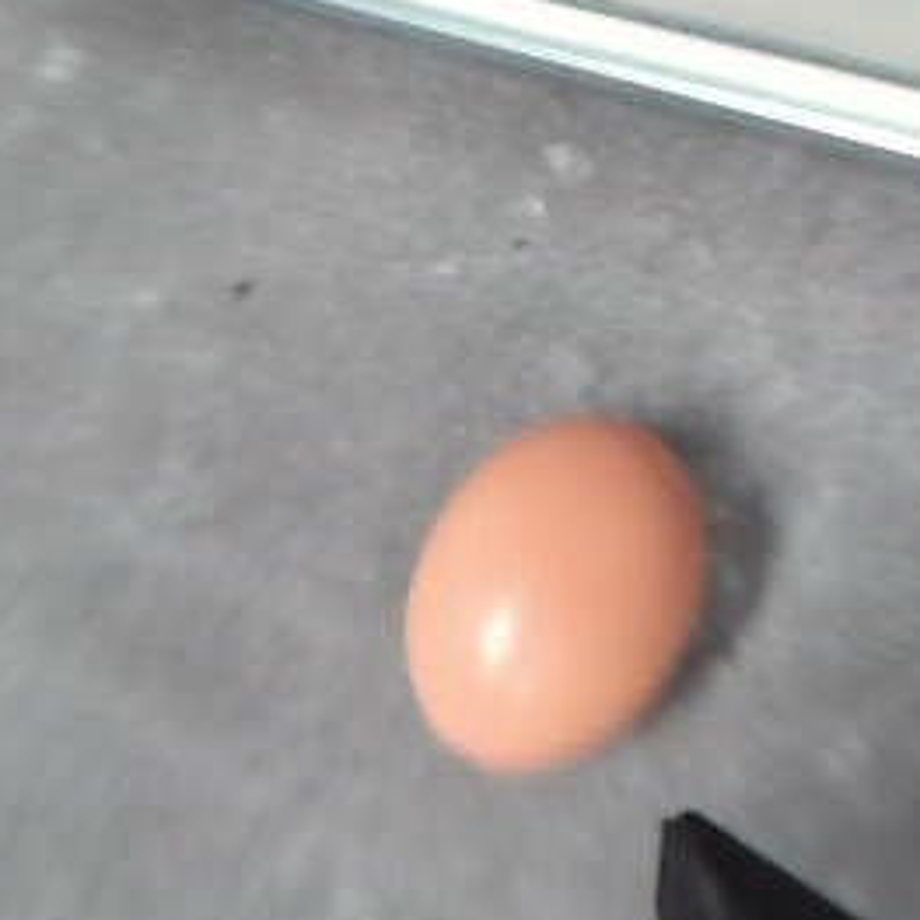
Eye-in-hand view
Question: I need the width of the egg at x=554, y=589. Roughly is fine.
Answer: approximately 4cm

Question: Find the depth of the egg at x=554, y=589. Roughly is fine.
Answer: approximately 24cm

